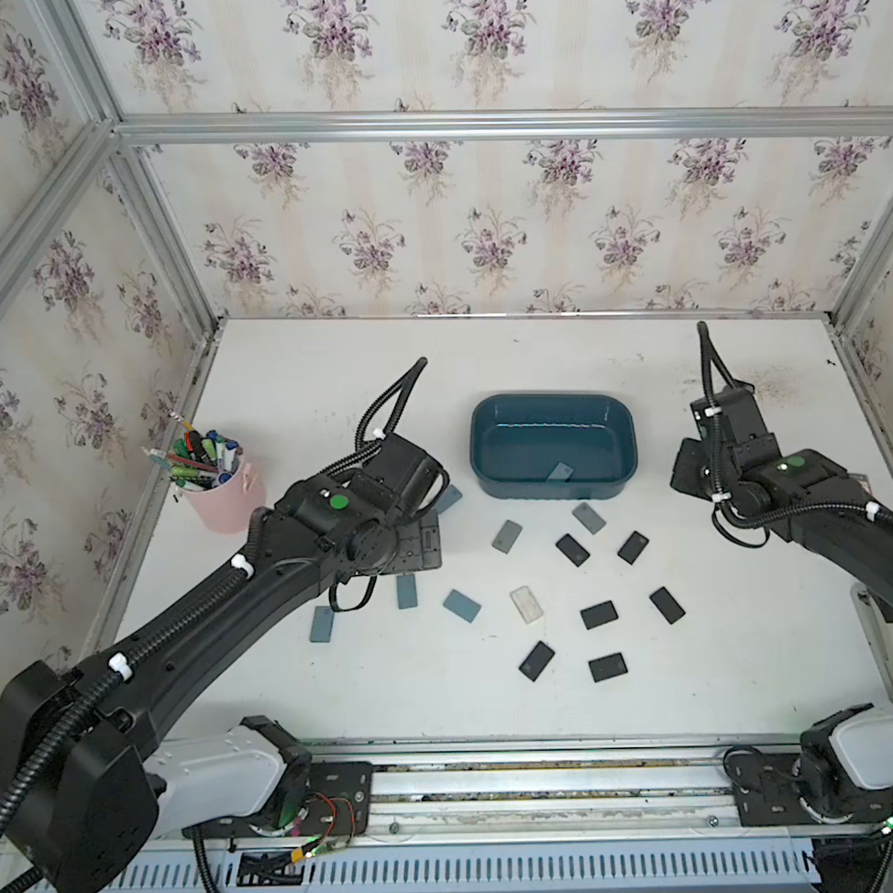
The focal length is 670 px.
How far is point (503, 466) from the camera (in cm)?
100.8
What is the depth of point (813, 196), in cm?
109.0
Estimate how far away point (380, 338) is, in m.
1.201
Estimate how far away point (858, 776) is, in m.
0.622
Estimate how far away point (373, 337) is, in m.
1.202
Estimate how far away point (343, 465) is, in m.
0.628
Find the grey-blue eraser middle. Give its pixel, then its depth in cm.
(463, 607), 88.1 cm
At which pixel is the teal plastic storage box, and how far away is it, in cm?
(516, 440), 103.4 cm
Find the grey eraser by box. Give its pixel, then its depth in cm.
(588, 518), 96.4 cm
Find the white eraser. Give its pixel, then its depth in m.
(523, 598), 0.885 m
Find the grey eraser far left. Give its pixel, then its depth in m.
(323, 618), 0.866 m
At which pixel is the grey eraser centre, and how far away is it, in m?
(507, 534), 0.948 m
